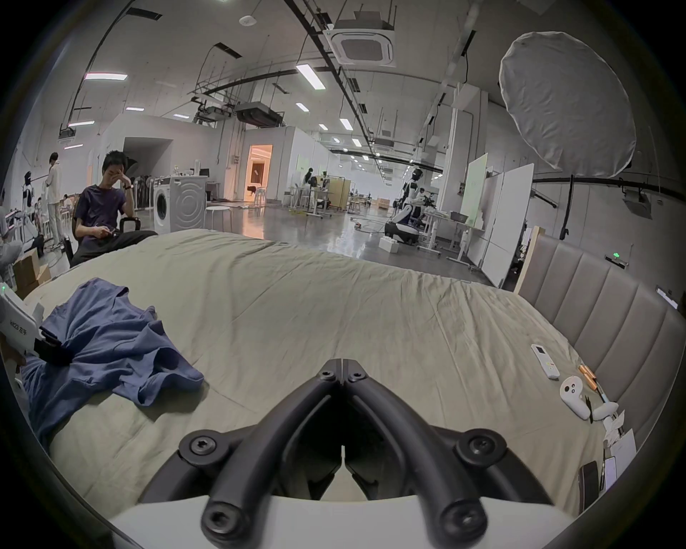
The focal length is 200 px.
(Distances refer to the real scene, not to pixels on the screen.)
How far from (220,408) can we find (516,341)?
0.728 meters

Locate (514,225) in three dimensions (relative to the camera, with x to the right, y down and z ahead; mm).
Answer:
(2226, -642, 1973)

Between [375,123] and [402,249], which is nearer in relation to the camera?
[402,249]

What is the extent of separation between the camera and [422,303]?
1.970ft

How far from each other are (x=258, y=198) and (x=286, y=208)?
1038mm

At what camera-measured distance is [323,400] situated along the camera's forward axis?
7.5 centimetres

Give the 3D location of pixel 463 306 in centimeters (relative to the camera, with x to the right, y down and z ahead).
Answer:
(41.1, 10.8, 61.5)

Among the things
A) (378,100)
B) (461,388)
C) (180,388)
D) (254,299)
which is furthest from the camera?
(378,100)

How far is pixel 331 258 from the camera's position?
86.1cm

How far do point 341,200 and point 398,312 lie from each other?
645.3cm

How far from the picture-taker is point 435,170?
226.44 inches

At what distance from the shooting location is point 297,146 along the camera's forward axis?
6.014 m

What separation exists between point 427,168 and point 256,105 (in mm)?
5880

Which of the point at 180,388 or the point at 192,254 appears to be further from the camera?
the point at 192,254

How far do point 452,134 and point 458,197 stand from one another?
6.365ft

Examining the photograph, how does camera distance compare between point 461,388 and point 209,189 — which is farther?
point 209,189

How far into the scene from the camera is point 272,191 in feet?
21.141

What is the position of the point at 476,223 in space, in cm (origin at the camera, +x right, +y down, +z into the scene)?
(235.1, -91.3, 303.4)

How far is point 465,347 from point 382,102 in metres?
7.781

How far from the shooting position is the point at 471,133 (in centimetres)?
405.3

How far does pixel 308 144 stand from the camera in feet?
21.053

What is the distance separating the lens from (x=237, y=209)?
522.1 centimetres

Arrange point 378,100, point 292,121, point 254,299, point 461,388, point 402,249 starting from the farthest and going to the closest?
point 292,121, point 378,100, point 402,249, point 254,299, point 461,388
